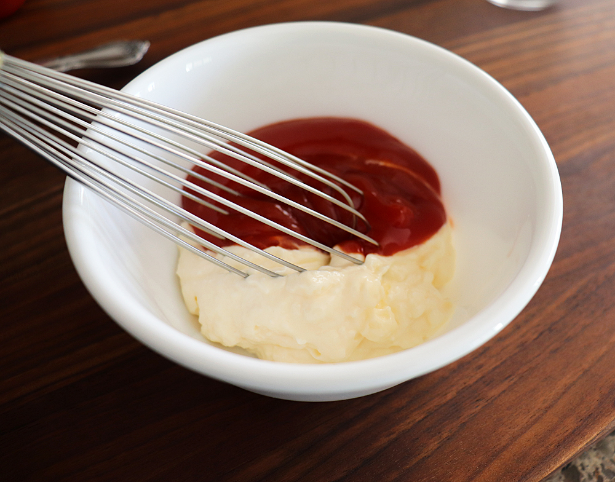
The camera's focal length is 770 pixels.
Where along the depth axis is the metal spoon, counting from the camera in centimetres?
roughly 38.1 centimeters

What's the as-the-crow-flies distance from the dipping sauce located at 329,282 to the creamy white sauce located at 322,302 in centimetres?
roughly 0.8 centimeters

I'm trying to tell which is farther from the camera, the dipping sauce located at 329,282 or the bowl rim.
the dipping sauce

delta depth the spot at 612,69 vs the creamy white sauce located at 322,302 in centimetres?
roughly 12.3 centimeters

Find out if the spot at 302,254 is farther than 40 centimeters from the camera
no

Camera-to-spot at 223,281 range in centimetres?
roughly 28.8 centimeters

